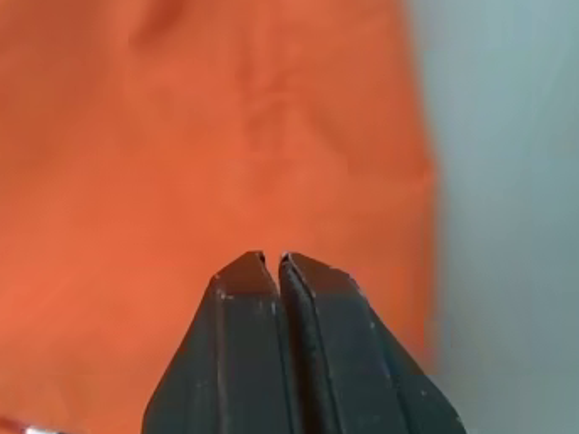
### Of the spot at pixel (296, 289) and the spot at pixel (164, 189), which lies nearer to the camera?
spot at pixel (296, 289)

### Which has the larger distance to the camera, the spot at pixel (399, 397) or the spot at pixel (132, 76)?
spot at pixel (132, 76)

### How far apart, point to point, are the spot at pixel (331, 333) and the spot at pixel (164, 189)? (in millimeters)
95

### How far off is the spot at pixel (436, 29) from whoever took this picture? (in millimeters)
167

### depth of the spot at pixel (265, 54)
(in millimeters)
163

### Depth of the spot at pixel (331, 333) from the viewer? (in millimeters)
74

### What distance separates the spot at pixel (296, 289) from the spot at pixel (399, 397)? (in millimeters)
20

